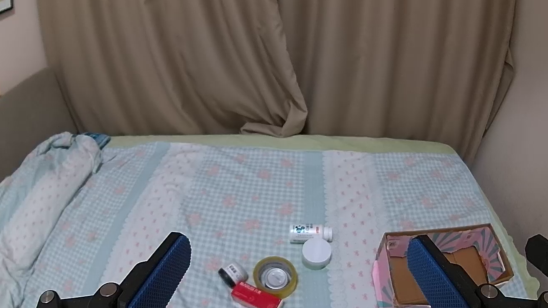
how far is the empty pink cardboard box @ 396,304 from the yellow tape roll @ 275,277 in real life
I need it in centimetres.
27.3 cm
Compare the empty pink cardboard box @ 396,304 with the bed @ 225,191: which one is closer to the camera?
the empty pink cardboard box
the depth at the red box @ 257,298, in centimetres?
49.2 cm
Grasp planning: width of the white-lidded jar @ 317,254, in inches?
2.9 in
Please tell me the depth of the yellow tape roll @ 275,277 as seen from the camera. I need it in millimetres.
547 mm
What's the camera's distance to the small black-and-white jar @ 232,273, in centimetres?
52.9 cm
